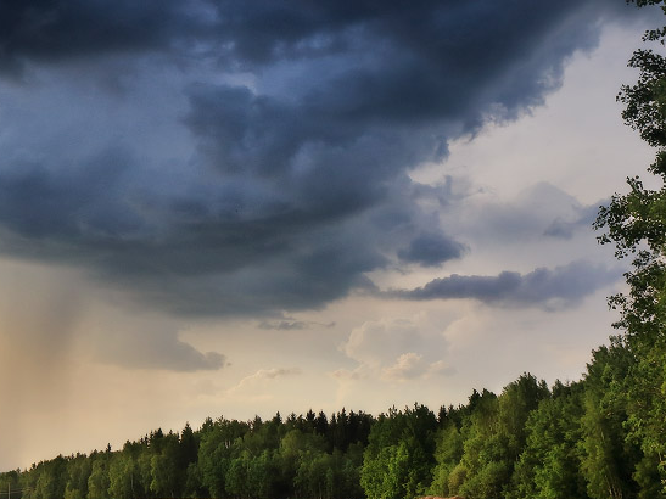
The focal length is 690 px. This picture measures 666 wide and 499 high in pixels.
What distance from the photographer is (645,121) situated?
81.5 ft

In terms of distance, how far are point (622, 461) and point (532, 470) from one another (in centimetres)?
1218

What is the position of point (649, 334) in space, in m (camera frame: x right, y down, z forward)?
(9.50, 2.57, 21.25)

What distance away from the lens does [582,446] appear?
70451mm

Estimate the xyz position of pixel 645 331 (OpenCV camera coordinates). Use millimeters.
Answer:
(9466, 2520, 21417)

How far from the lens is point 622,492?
68803mm

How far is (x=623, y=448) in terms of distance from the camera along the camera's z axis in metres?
68.2

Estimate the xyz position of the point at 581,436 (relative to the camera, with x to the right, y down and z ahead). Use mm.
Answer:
(26259, 19930, 74204)

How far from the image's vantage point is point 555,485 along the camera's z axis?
73469 mm

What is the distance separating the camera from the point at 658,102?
2252 centimetres

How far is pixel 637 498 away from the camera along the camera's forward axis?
69.1 meters

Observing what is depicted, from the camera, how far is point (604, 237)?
923 inches

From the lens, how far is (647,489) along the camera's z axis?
64.4 m
